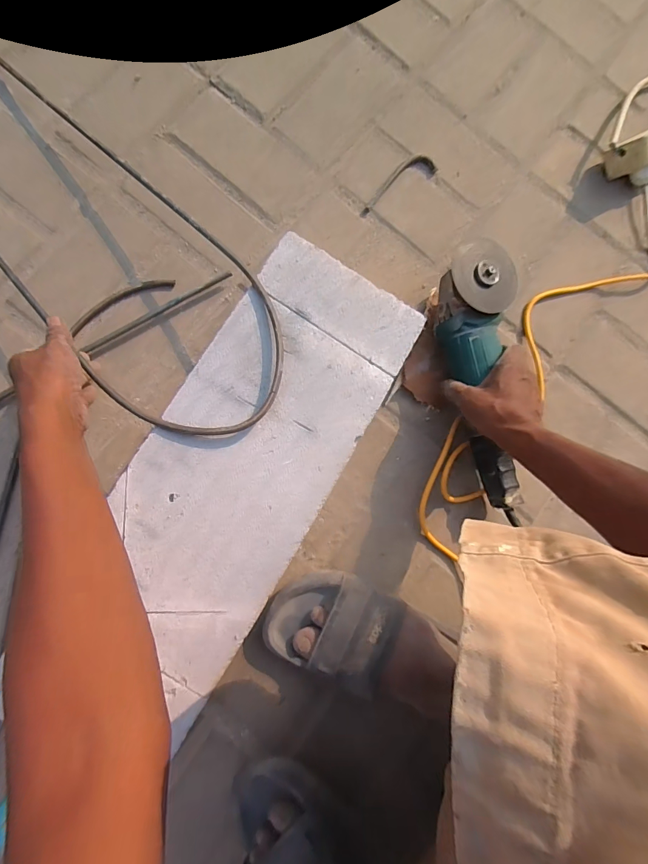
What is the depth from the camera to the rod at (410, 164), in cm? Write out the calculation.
Edges: (359, 214), (437, 169)
Physical span across the line of sight ~ 13.1 cm
Span in the image = sqrt((437 - 359)**2 + (214 - 169)**2) = 90 px
Focal length ~ 380 px
Distance = focal length * physical span / span in the image = 380 * 13.1 / 90 = 55.3 cm
